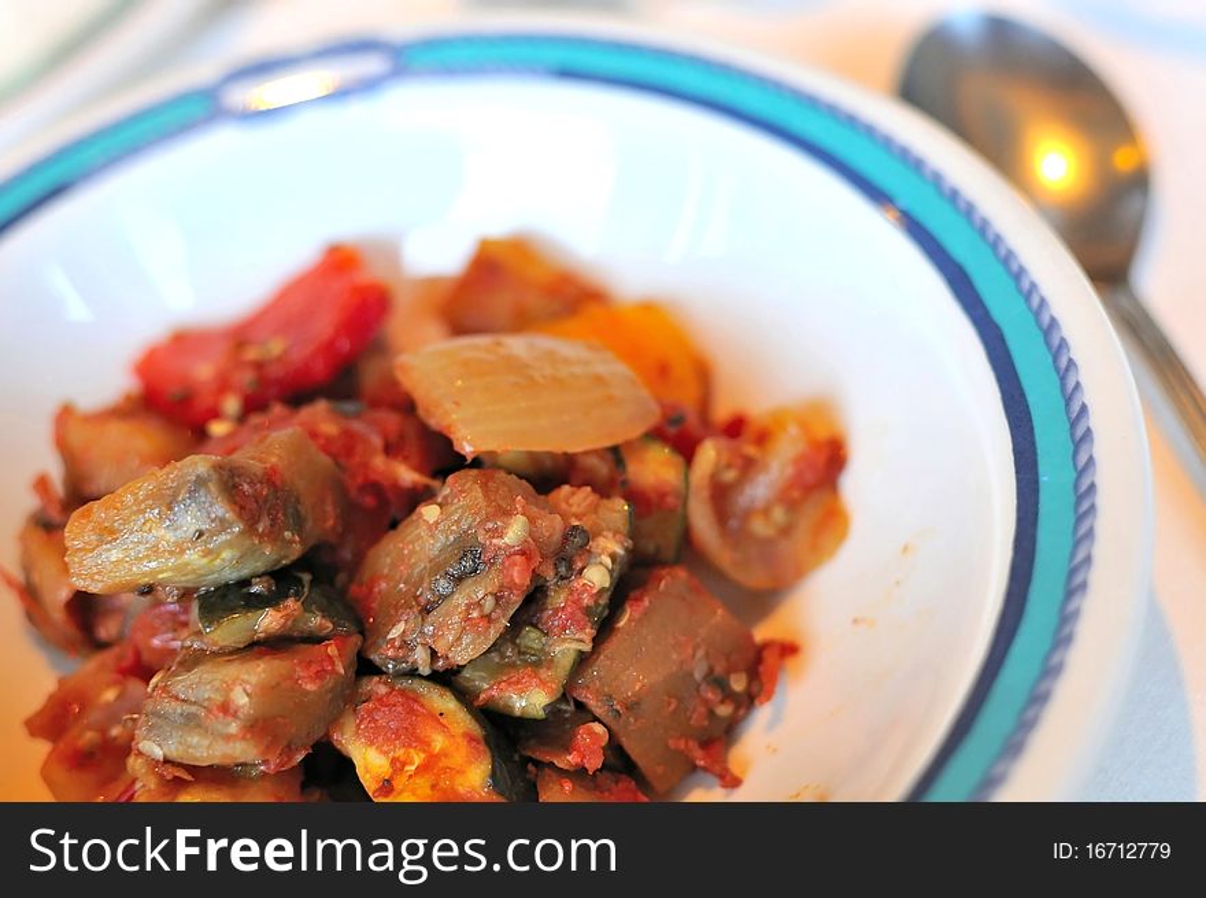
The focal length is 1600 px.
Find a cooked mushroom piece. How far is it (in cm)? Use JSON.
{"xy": [208, 518], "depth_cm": 20.6}
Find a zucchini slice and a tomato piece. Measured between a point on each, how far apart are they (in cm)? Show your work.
Zucchini slice: pixel (557, 610), depth ≈ 21.3 cm
Tomato piece: pixel (269, 344), depth ≈ 26.7 cm
Gap in the image plane ≈ 6.3 cm
Depth gap = 26.7 − 21.3 = 5.4 cm
Total distance = √(gap in the image plane² + depth gap²) = √(6.3² + 5.4²) = 8.3 cm
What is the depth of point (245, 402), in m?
0.261
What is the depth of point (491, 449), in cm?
22.6
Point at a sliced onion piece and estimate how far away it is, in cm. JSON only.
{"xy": [526, 394], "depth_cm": 23.2}
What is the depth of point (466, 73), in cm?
28.3
